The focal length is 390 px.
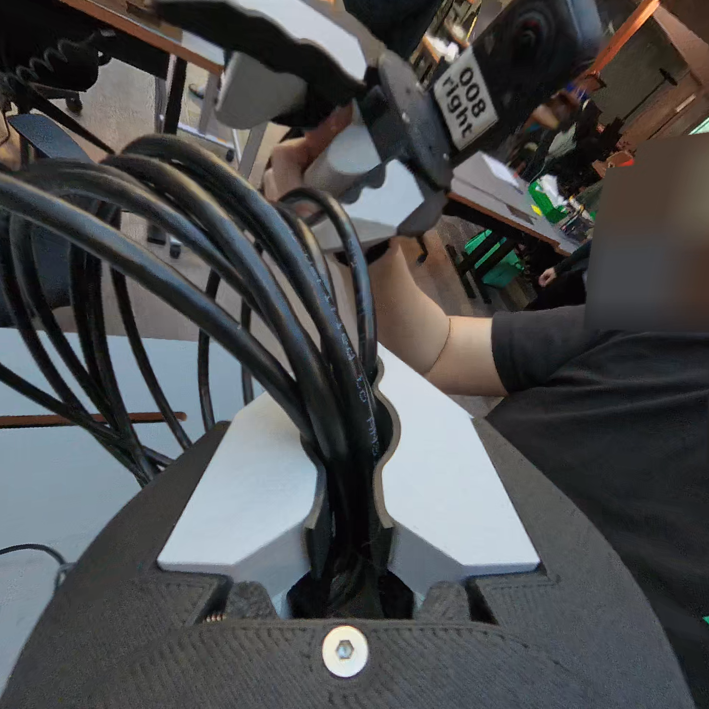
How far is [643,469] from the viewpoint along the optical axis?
332 millimetres

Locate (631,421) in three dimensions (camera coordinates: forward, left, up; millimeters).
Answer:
(354, -257, -65)

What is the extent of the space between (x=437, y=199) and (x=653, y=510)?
0.31m

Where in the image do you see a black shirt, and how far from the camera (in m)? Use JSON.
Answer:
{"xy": [596, 419], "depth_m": 0.376}

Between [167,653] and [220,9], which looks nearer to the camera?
[167,653]

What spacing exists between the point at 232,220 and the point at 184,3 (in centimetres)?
9.4

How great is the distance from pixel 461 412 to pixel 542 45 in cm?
19.0

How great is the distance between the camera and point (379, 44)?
0.21 metres

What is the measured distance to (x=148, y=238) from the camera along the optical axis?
1.83 meters

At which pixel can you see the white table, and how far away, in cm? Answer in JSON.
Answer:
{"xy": [19, 479], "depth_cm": 53.6}

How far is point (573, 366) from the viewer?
0.42 metres

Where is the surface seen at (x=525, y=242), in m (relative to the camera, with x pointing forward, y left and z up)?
(2.639, -1.145, 0.721)

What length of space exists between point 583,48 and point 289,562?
232 mm

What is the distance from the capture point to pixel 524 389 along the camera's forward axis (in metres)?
0.46

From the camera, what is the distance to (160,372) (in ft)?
2.39

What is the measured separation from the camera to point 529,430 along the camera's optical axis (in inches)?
16.68

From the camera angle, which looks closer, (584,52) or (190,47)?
(584,52)

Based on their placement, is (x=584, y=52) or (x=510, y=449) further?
(x=584, y=52)

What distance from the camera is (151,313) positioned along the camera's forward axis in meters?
1.64
